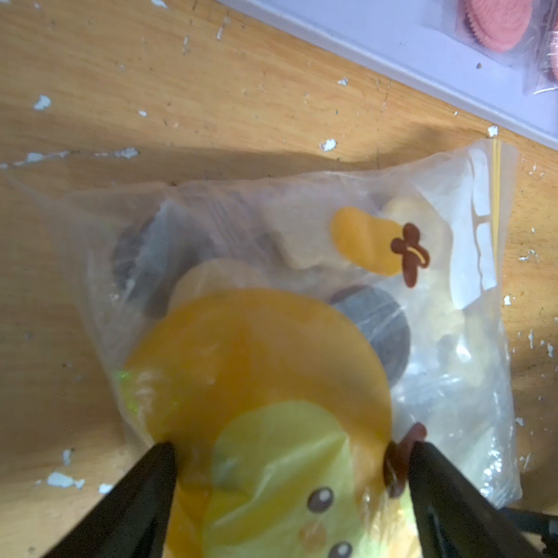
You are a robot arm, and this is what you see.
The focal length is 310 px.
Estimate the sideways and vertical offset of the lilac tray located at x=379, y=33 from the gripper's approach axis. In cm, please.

Shift 3.9cm to the right and 11.6cm up.

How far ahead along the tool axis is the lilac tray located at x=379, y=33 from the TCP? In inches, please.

Something like 3.9in.

